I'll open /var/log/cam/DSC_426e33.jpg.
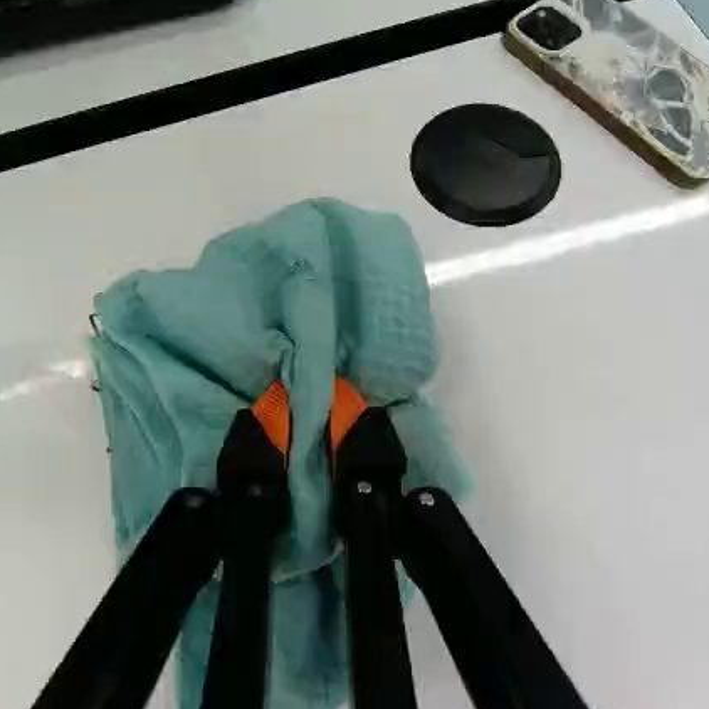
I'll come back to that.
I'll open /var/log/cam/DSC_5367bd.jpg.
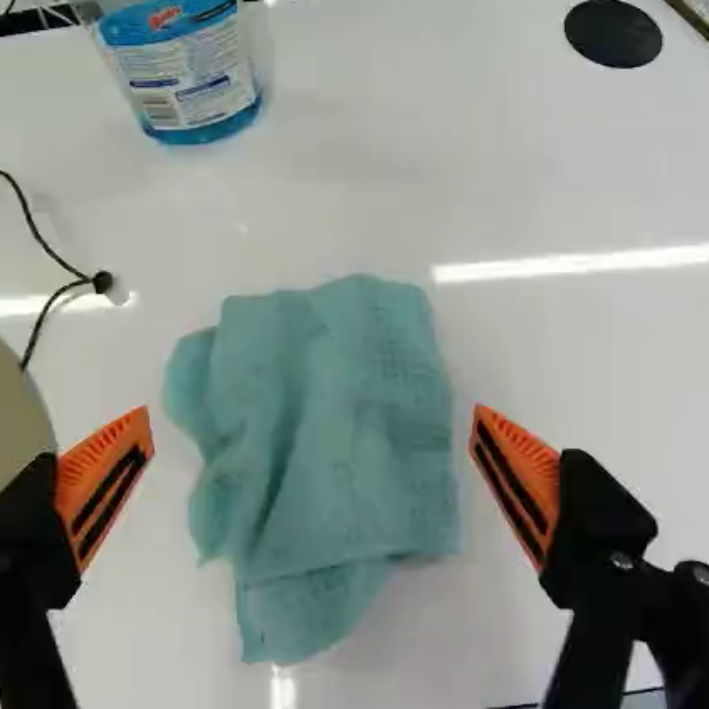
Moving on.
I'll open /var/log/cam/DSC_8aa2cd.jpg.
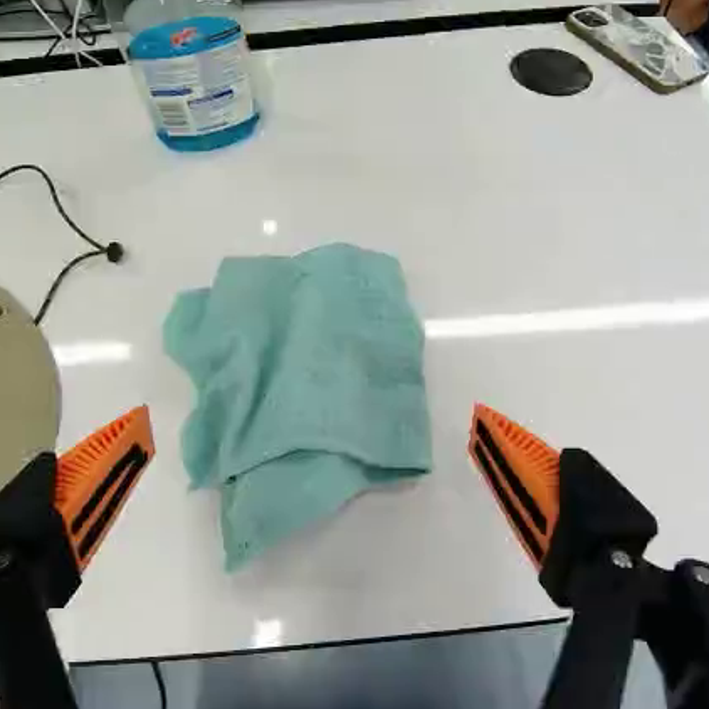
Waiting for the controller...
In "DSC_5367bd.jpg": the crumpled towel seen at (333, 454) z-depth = 23.0 centimeters
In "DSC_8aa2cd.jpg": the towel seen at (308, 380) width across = 16.9 centimeters
